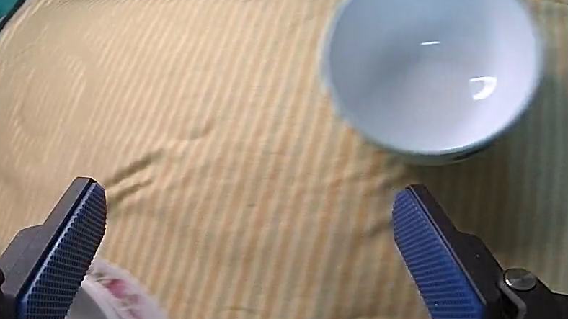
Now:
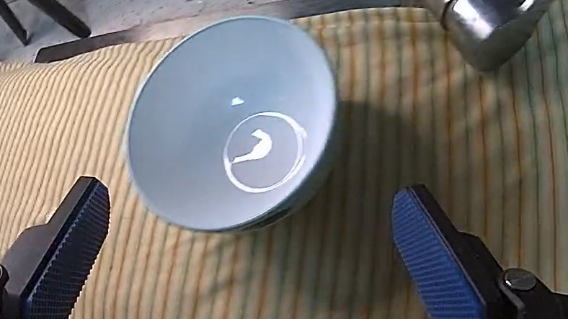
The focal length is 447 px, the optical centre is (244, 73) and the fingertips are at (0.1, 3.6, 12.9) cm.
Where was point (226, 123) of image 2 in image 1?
[413, 63]
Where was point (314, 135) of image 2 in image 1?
[507, 84]
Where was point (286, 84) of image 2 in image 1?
[481, 33]
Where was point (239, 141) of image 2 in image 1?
[425, 81]
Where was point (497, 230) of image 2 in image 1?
out of view
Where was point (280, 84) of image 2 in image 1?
[474, 33]
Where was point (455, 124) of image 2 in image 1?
out of view
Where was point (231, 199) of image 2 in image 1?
[417, 132]
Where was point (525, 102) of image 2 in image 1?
out of view
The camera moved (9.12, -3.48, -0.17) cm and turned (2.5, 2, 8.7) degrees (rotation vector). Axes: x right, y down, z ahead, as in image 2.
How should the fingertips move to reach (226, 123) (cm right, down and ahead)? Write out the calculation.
In image 1: (413, 63)
Lens distortion: small
With the camera's turn undone = (413, 63) rotated by (-2.5, -2, -8.7) degrees = (393, 59)
Parallax in x = 393 − 226 = 167 px
Pixels from centre = 393 − 244 = 149 px
Depth = (focal length × move right − pixels from centre × move ahead) ÷ parallax = (447 × 9.12 − 149 × (-0.17)) ÷ 167 = (4076.64 − (-25.33)) ÷ 167 = 4101.97 ÷ 167 = 24.6 cm
Right of the camera = (x − centre x) × depth ÷ focal length = (226 − 244) × 24.6 ÷ 447 = -1.0 cm
Down from the camera = (y − centre y) × depth ÷ focal length = (123 − 73) × 24.6 ÷ 447 = 2.8 cm
Offset = (right, down, depth) − fingertips = (-1.0, 2.8, 24.6) − (0.1, 3.6, 12.9) = (-1.1, -0.8, 11.7) cm
Between the fingers? no
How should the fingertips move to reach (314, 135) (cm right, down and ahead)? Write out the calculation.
In image 1: (507, 84)
Lens distortion: too large to triangulate
Estimated depth ≈ 18.8 cm
Right of the camera = (x − centre x) × depth ÷ focal length = (314 − 244) × 18.8 ÷ 447 = 2.9 cm
Down from the camera = (y − centre y) × depth ÷ focal length = (135 − 73) × 18.8 ÷ 447 = 2.6 cm
Offset = (right, down, depth) − fingertips = (2.9, 2.6, 18.8) − (0.1, 3.6, 12.9) = (2.8, -1.0, 5.9) cm
Between the fingers? no
